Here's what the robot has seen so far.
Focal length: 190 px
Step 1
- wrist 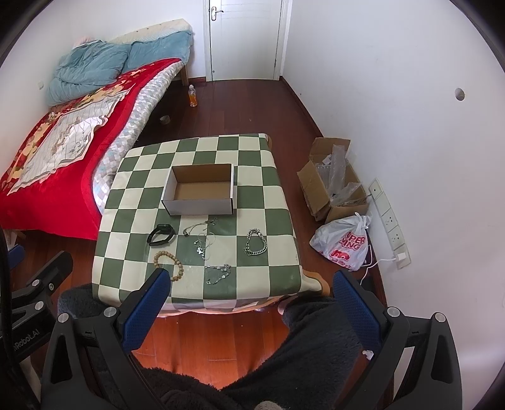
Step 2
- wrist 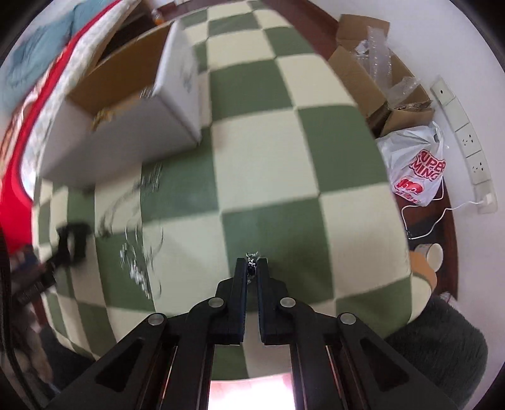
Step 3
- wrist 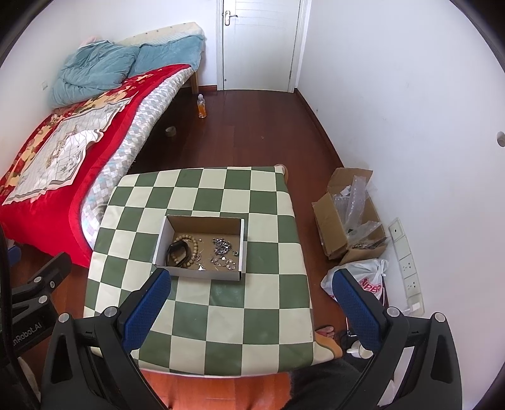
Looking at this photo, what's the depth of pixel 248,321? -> Looks like 14.5 inches.
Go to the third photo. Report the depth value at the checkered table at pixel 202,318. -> That's 14.3 inches.
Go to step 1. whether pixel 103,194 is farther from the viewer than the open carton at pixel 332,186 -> no
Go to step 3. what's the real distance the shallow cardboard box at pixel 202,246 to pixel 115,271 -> Somewhere around 9.8 inches.
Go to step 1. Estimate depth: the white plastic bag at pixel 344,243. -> The camera is 31.2 inches from the white plastic bag at pixel 344,243.
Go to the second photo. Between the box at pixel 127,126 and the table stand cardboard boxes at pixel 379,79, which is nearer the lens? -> The closer one is the box.
